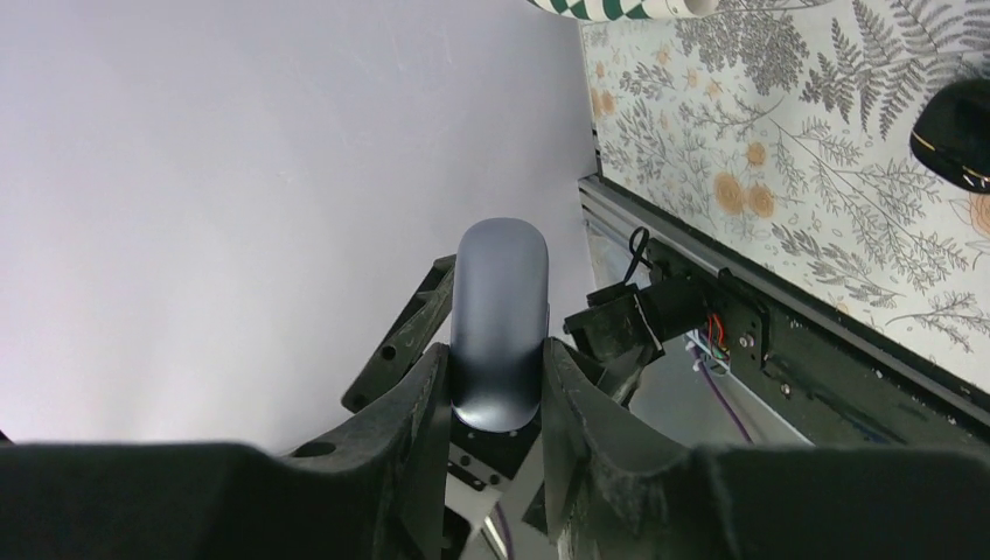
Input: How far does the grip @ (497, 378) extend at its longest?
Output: 0.061 metres.
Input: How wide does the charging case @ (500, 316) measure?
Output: 0.026 metres.
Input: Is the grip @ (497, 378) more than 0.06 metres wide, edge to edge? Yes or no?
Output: No.
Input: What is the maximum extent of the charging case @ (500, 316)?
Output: 0.060 metres.
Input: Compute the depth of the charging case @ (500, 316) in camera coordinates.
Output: 0.136 metres.
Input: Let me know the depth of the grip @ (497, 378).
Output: 0.136 metres.
